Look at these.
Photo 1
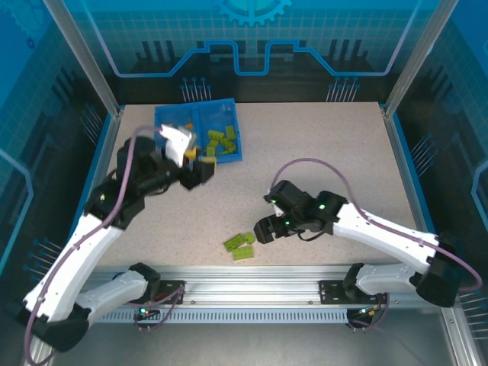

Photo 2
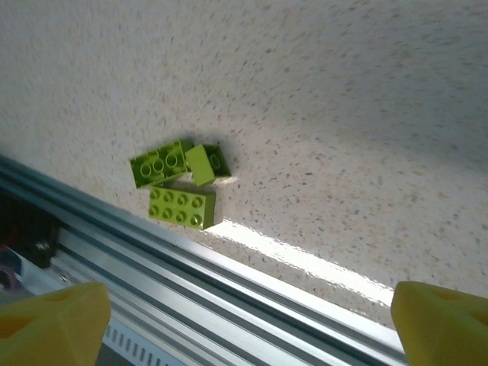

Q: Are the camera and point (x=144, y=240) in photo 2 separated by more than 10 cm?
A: Yes.
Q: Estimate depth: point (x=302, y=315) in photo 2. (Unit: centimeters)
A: 25.9 cm.
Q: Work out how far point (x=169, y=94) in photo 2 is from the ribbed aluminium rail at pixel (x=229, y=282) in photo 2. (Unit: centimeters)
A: 19.6 cm.
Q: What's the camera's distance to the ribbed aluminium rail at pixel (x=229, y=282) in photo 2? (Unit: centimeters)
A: 28.7 cm.
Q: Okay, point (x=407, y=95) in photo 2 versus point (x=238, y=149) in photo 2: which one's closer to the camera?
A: Point (x=407, y=95) in photo 2.
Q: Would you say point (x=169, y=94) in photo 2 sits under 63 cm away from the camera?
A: Yes.
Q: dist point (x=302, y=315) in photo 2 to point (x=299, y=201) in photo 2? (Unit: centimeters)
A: 10.1 cm.
